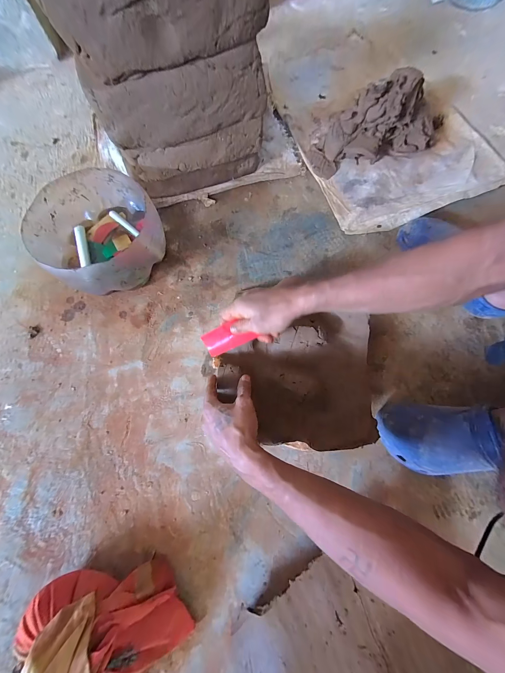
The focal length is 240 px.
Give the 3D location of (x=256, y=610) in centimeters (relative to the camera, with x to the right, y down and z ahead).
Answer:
(0.5, 37.0, 33.0)

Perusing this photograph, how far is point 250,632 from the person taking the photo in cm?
33.2

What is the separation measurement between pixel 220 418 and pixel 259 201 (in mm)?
529

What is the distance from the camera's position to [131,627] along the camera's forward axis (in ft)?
1.054

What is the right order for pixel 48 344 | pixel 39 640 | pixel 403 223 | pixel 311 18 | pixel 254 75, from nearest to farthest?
pixel 39 640 < pixel 254 75 < pixel 48 344 < pixel 403 223 < pixel 311 18

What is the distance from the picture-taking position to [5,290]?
556 mm

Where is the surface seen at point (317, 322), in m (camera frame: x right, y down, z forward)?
(0.121, -0.026, 0.454)

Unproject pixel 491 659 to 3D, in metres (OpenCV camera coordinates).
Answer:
(0.178, 0.241, 0.183)

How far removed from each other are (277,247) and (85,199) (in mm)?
440

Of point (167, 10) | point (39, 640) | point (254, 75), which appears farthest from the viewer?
point (254, 75)

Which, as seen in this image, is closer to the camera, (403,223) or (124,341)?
(124,341)

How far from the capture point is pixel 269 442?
382mm

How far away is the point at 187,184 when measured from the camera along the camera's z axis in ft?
1.973

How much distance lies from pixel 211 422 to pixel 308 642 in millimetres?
290

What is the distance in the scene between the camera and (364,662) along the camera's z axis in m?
0.300

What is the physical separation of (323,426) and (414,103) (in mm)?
723

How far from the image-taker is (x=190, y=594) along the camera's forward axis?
38.2cm

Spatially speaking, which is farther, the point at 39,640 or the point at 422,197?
the point at 422,197

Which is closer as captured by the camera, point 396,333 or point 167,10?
point 167,10

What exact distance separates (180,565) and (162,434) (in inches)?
8.02

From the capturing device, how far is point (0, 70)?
2.594 ft

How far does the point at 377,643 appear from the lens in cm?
30.7

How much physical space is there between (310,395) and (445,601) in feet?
0.823
